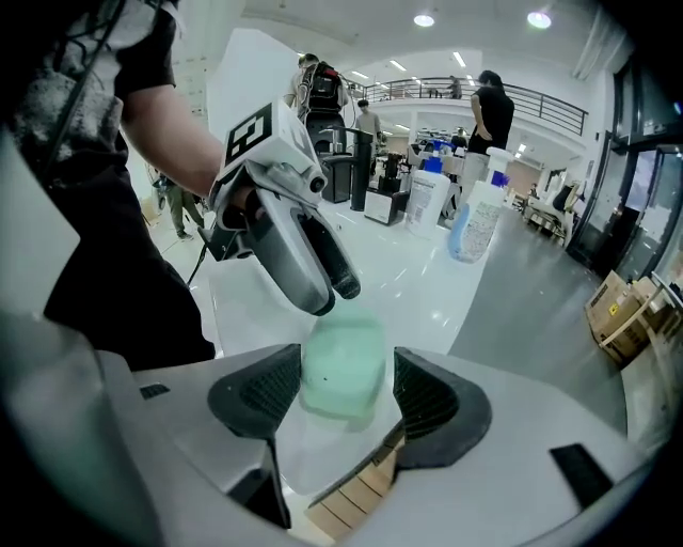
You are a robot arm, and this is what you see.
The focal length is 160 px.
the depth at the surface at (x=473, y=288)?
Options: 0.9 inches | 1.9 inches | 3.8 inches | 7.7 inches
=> 7.7 inches
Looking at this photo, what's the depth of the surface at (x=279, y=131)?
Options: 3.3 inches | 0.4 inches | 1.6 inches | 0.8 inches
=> 3.3 inches
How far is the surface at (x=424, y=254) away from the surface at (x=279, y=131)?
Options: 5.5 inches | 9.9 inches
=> 9.9 inches
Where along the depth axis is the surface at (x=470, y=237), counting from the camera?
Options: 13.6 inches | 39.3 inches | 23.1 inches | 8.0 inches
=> 8.0 inches
